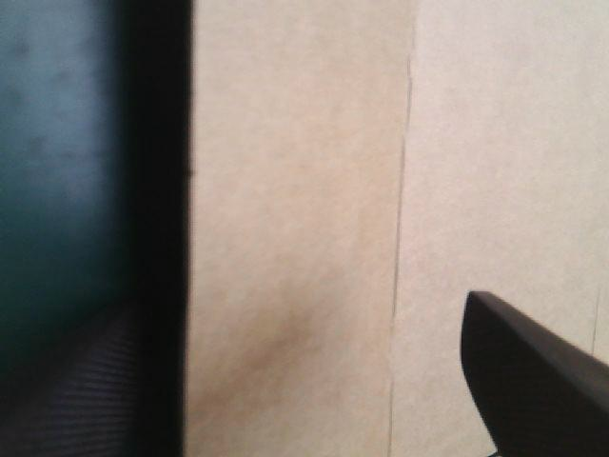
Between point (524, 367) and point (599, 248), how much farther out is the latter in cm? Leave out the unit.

18.9

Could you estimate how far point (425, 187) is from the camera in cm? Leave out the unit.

18.3

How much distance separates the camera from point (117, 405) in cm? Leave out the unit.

10.3

